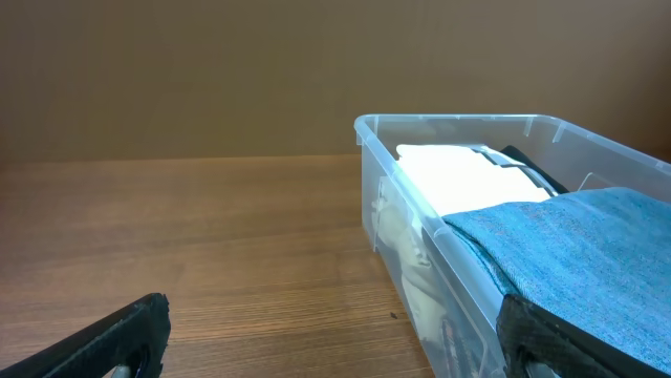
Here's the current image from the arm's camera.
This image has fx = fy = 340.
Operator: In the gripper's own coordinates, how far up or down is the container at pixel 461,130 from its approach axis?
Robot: down: 2.1 inches
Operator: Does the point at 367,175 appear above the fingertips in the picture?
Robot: yes
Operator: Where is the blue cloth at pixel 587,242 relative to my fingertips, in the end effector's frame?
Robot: right: 6.8 inches / down: 2.4 inches / forward: 4.8 inches
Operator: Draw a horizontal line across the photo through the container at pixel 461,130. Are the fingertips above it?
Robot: no
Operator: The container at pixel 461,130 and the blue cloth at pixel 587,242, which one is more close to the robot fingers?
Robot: the blue cloth
